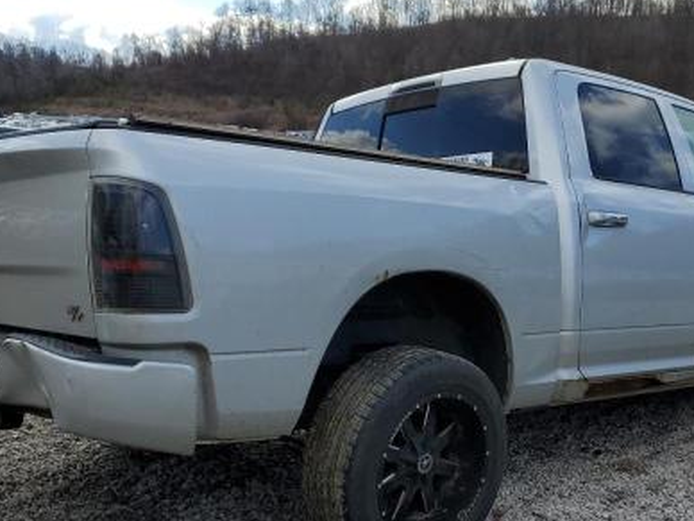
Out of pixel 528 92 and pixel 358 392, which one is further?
pixel 528 92

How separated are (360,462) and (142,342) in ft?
2.42

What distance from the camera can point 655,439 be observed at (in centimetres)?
430

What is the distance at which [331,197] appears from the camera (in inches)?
104

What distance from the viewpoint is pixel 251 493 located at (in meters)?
3.52

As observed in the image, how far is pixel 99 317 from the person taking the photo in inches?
95.8

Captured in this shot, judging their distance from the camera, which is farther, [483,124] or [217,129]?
[483,124]

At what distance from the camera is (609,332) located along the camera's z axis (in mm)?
3489

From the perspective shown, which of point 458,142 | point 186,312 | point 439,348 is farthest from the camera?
point 458,142

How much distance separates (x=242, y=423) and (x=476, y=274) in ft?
3.35

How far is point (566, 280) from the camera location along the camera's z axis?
331 centimetres

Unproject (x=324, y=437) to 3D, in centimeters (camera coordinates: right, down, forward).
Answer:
(-7, 55, 262)

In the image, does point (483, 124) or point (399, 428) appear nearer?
point (399, 428)

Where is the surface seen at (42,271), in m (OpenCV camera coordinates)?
(-0.91, 0.04, 2.63)

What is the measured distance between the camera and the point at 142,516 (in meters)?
3.28

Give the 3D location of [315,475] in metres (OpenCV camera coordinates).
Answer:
(-0.10, 0.67, 2.62)

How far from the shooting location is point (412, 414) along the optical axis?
8.97 feet

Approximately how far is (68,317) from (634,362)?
2.37m

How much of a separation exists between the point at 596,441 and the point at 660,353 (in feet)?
2.41

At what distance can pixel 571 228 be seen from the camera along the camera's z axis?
335 cm

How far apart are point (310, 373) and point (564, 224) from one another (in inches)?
51.5

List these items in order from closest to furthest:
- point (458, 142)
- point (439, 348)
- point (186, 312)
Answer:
point (186, 312) < point (439, 348) < point (458, 142)

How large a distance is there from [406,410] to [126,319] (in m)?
0.89
